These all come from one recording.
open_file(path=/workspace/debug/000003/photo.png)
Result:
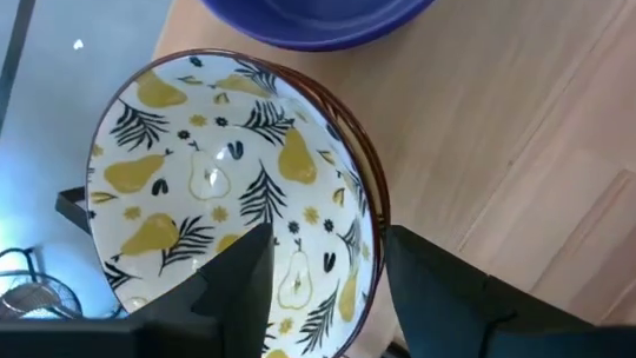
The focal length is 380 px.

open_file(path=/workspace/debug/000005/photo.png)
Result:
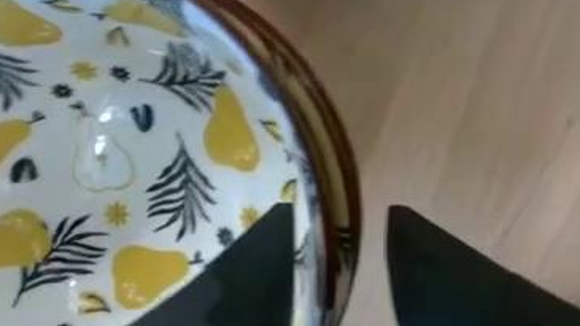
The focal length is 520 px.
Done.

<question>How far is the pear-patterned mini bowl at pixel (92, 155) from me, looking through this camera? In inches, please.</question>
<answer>roughly 5.9 inches</answer>
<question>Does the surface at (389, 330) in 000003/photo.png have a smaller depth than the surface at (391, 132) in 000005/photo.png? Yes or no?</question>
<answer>no</answer>
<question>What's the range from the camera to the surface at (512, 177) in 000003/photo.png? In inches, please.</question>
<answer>roughly 12.5 inches</answer>
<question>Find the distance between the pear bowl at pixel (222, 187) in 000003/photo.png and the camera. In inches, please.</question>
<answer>roughly 6.6 inches</answer>
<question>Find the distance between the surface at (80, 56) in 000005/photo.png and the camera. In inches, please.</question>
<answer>roughly 5.3 inches</answer>
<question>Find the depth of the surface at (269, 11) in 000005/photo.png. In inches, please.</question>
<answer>roughly 7.0 inches</answer>
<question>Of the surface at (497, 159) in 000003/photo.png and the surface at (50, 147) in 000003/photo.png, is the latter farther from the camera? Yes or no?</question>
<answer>yes</answer>
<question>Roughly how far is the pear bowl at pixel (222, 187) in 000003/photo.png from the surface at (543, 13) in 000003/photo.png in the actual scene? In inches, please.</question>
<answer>roughly 6.4 inches</answer>
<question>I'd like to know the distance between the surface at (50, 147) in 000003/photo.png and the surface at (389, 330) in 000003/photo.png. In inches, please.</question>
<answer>roughly 60.6 inches</answer>
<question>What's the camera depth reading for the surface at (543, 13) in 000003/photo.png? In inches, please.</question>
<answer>roughly 6.7 inches</answer>
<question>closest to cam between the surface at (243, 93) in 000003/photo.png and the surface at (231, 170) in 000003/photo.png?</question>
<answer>the surface at (243, 93) in 000003/photo.png</answer>
